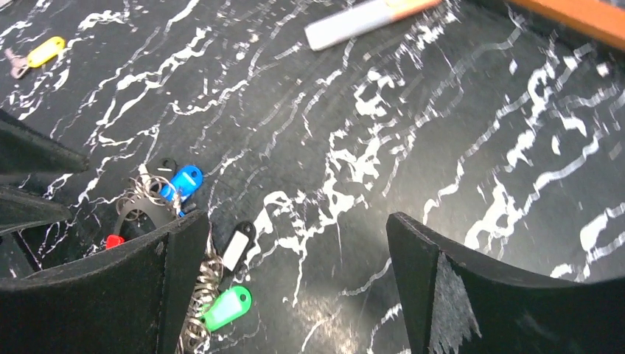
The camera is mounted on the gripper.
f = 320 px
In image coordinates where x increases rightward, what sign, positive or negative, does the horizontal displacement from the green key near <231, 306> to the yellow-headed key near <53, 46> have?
negative
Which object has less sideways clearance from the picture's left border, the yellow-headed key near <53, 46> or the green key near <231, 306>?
the yellow-headed key
